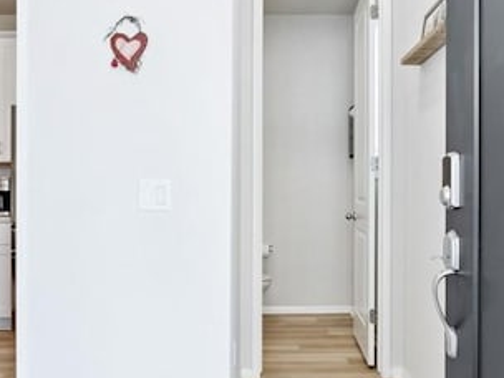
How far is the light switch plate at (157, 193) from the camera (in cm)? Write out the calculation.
Edge pixels: (138, 195), (173, 195)
Real size ≈ 12.4 cm
Apparent size = 173 − 138 = 35 px
Focal length ≈ 630 px
Depth = focal length × real size / apparent size = 630 × 12.4 / 35 = 223.2 cm
